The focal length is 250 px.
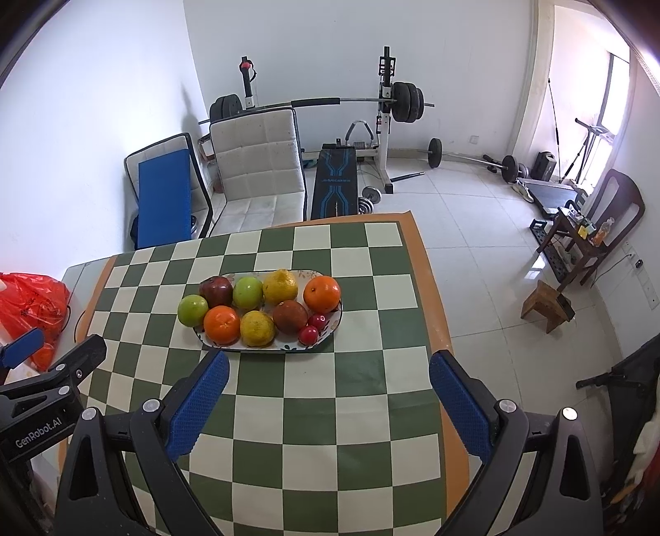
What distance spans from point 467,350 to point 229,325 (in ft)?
3.673

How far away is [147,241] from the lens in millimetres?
938

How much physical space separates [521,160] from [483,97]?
840 mm

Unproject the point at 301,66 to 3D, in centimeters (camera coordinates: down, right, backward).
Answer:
(-162.8, -20.3, -143.0)

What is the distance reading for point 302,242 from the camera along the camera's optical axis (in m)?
0.541

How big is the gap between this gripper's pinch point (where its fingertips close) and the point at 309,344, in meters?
0.257

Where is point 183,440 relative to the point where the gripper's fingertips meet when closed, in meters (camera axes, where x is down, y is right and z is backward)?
(0.018, -0.050, 0.067)

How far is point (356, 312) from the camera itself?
0.437 m

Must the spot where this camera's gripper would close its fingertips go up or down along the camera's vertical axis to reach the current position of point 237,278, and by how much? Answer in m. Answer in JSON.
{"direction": "up", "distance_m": 0.039}

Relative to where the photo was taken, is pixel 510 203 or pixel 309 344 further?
pixel 510 203

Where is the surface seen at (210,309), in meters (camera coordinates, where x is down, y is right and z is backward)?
(0.048, -0.191, -0.385)

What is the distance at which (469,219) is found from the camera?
161.8 cm

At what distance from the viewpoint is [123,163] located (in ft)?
2.830

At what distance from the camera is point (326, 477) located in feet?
0.921

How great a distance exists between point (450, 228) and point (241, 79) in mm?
1979

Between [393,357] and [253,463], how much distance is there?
27.7 cm

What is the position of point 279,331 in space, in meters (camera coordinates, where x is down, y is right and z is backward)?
(0.083, -0.077, -0.398)

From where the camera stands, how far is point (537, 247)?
1445mm

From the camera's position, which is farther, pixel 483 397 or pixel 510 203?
pixel 510 203

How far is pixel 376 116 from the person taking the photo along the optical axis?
177.9 cm

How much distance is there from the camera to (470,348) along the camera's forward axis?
1074mm

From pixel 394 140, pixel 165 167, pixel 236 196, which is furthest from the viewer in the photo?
pixel 394 140

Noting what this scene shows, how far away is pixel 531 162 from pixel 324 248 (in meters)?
2.921

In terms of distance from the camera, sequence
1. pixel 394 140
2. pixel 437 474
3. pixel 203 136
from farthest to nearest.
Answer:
1. pixel 394 140
2. pixel 203 136
3. pixel 437 474

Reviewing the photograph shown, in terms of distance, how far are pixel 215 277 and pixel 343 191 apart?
1.303 m

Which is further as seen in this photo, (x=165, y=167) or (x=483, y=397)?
(x=165, y=167)

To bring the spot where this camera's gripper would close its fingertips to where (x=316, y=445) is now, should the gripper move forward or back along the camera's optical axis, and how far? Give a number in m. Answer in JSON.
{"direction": "forward", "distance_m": 0.182}
